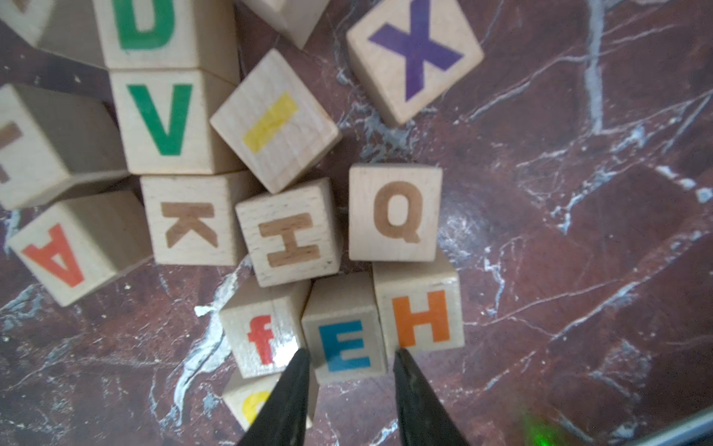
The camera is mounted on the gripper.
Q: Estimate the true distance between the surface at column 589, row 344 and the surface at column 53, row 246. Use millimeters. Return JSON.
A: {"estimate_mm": 236}
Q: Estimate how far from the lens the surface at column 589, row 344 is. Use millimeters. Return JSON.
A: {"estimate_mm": 126}
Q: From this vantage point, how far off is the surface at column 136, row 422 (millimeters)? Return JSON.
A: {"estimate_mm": 150}
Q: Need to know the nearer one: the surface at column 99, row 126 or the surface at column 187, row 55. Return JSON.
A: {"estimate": "surface at column 187, row 55"}
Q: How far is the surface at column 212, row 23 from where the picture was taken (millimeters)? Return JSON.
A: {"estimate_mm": 82}
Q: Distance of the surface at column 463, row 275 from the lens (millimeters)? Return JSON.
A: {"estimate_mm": 119}
